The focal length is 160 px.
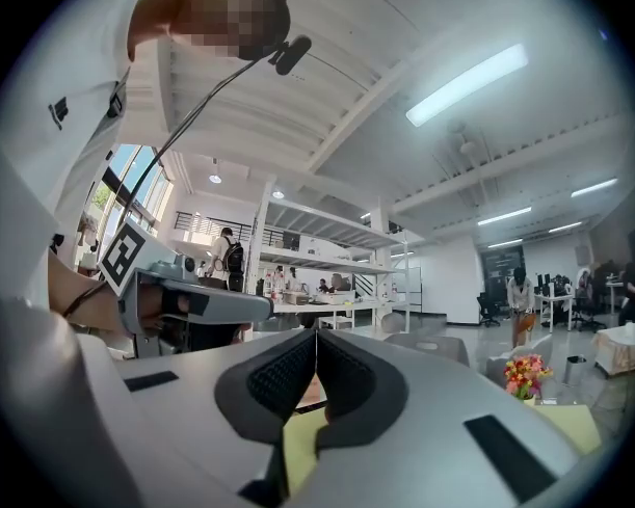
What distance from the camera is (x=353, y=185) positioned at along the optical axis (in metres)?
2.585

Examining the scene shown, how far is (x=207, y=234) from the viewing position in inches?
259.89

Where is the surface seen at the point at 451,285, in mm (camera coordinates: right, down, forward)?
(4659, 1095, 4431)

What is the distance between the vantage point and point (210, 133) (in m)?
1.472

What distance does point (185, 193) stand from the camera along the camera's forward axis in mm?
6280

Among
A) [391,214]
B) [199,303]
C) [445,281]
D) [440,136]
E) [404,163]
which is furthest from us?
[445,281]

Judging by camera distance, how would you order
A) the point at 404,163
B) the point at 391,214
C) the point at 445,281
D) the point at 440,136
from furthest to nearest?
the point at 445,281 → the point at 391,214 → the point at 404,163 → the point at 440,136

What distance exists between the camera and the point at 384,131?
1553mm

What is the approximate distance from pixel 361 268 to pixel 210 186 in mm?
8257

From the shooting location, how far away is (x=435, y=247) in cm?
504.4

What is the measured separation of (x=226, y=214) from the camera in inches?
279.47

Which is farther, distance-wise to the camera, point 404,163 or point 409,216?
point 409,216

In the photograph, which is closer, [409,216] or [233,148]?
[233,148]

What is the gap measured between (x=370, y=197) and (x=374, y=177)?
394 mm

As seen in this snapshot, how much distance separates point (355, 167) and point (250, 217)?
6.761m

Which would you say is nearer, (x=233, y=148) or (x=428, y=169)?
(x=233, y=148)

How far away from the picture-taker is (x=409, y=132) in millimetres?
1485

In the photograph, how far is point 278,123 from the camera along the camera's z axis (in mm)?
1549

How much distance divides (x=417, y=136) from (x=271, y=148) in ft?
6.342

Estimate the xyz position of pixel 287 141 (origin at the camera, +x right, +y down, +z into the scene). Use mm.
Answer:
(-410, -1532, 1843)

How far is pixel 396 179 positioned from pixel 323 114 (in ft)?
5.374

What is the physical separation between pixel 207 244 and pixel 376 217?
737.6 centimetres

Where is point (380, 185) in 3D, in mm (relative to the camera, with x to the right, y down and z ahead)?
(1168, -1262, 2630)
